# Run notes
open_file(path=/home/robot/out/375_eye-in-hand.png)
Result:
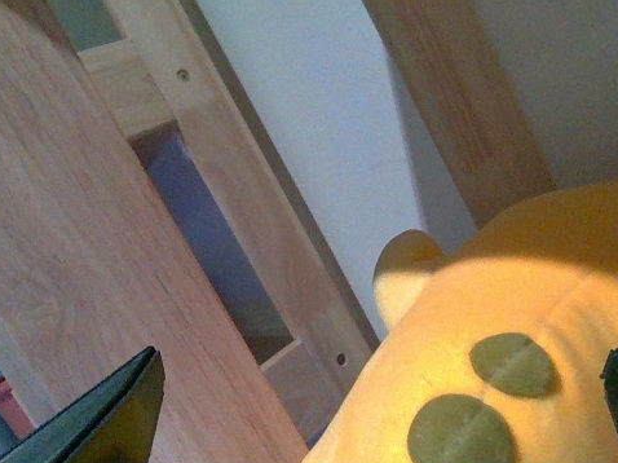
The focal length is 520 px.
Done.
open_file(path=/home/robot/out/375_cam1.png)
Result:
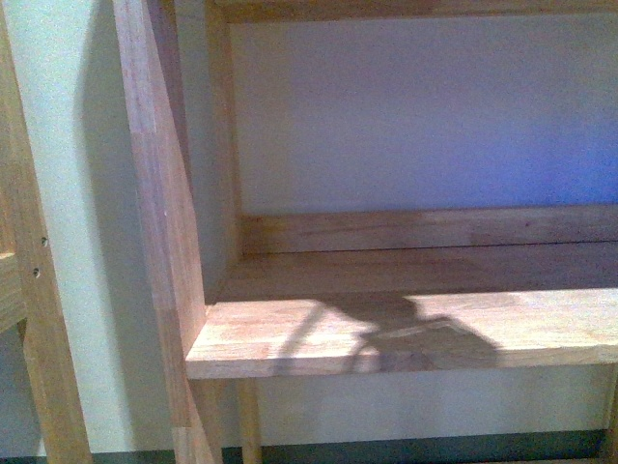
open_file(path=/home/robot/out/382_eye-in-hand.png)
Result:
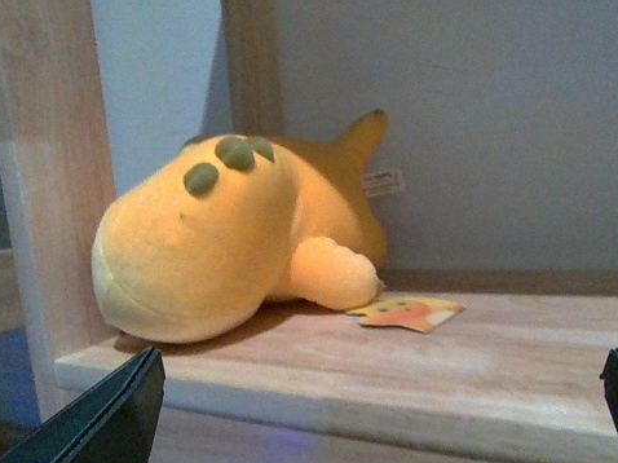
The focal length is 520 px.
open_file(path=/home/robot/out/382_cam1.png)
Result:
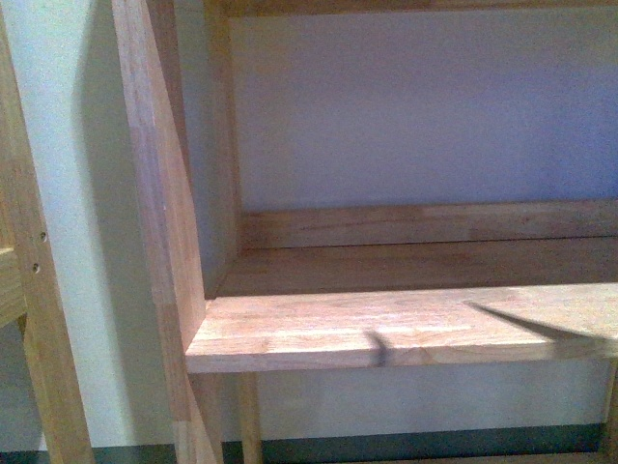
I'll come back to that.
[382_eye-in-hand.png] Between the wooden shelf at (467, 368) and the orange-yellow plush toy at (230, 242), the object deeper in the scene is the orange-yellow plush toy.
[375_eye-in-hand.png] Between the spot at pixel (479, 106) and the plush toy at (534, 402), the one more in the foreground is the plush toy at (534, 402).
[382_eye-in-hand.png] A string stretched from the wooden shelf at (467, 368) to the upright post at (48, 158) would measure 0.263 m.
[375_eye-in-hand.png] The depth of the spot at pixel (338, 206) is 0.526 m.
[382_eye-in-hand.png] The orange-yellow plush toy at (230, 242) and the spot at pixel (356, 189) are 0.151 m apart.
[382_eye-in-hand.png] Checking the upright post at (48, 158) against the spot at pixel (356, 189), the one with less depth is the upright post at (48, 158).
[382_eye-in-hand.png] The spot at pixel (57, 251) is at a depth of 0.316 m.
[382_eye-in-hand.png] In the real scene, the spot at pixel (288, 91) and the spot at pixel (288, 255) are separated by 0.275 m, point to point.
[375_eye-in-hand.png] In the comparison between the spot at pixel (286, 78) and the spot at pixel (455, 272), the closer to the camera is the spot at pixel (455, 272).
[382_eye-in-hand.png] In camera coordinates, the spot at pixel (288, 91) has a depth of 0.554 m.
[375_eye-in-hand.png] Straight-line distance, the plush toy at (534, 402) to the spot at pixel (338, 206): 0.419 m.
